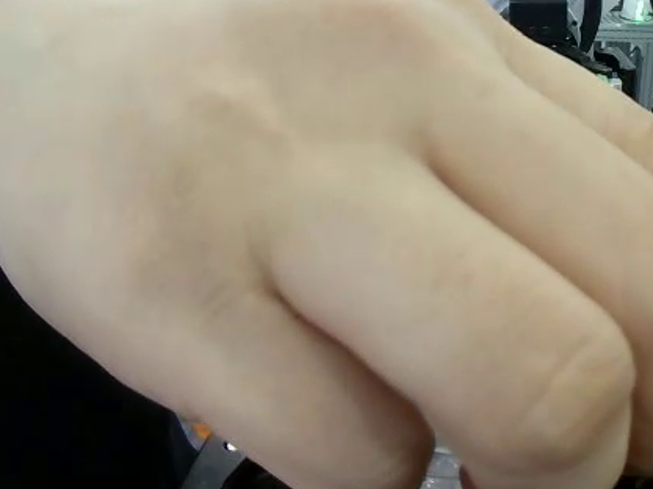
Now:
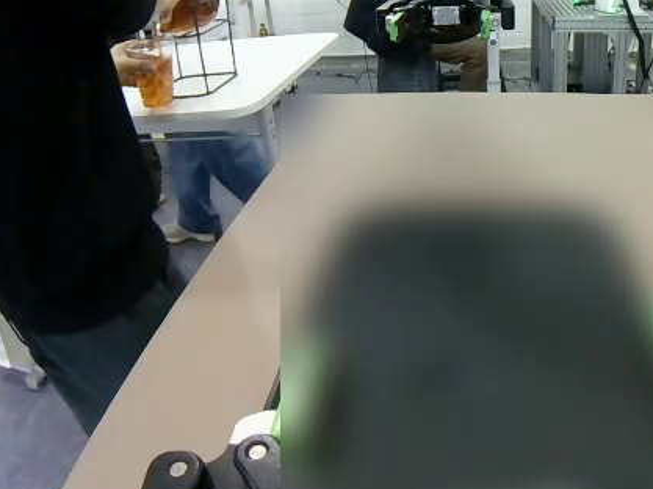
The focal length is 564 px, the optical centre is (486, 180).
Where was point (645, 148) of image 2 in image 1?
out of view
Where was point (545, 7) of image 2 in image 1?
hidden
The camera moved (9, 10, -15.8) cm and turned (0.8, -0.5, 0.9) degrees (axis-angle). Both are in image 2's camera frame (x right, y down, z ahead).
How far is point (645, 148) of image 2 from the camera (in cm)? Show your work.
Same point in image 1: out of view, so can't triangulate
Depth ≈ 72.3 cm
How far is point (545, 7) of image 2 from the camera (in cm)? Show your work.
Same point in image 1: hidden, so can't triangulate
Depth ≈ 258.2 cm
